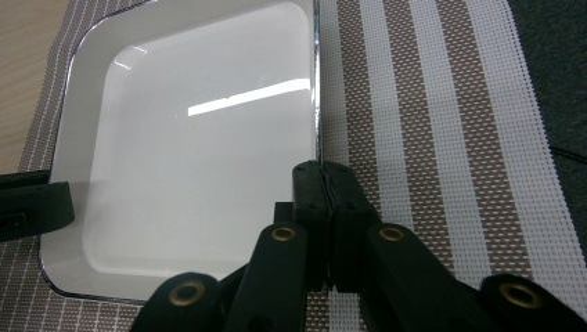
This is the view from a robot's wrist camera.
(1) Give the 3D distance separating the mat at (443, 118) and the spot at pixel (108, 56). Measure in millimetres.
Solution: About 194 mm.
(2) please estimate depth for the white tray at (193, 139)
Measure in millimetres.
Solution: 157 mm from the camera.
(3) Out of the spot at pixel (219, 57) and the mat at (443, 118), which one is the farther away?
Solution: The spot at pixel (219, 57), it's more distant.
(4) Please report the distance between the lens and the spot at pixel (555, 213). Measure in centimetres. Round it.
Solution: Roughly 10 cm.
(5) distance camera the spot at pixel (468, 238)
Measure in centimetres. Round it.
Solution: It's about 11 cm away.
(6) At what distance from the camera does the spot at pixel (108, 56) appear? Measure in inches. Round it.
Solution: 7 in or so.
